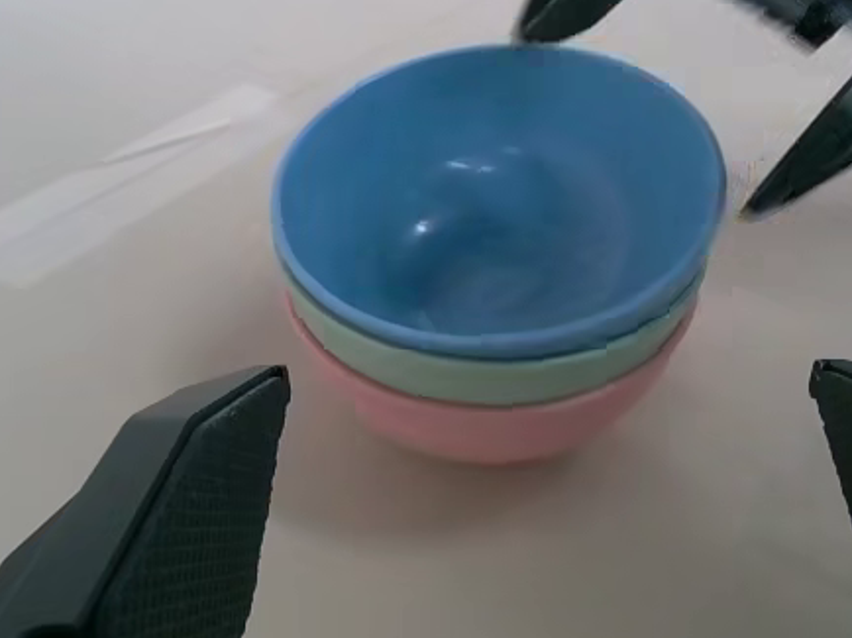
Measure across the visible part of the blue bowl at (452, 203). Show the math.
Real size ≈ 12.6 cm
Endpoints: (273, 203), (723, 203)
Size in pixels = 723 − 273 = 450 px
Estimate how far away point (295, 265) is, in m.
0.206
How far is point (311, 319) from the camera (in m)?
0.210
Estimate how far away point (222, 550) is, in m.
0.077
